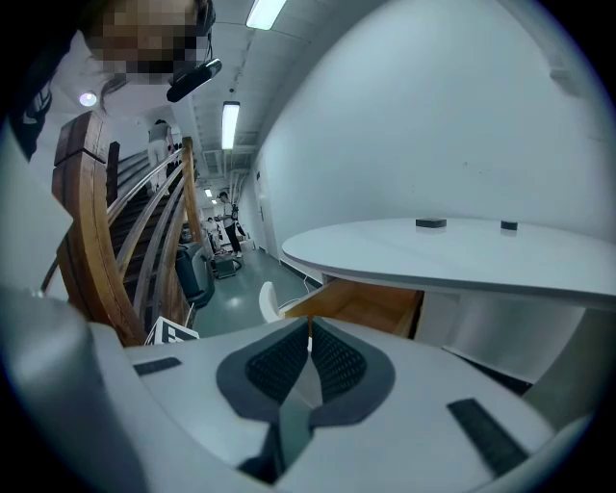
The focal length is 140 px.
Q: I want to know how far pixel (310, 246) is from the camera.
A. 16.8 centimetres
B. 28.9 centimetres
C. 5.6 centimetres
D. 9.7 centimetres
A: B
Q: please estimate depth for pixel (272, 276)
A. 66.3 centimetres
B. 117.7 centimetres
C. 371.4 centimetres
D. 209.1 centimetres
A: D
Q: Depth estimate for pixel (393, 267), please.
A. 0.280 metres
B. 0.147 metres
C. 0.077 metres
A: B
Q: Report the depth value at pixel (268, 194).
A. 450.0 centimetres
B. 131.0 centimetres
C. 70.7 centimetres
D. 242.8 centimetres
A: D
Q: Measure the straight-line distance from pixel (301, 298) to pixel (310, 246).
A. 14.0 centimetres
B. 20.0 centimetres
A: A
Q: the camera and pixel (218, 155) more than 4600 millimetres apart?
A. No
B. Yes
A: A
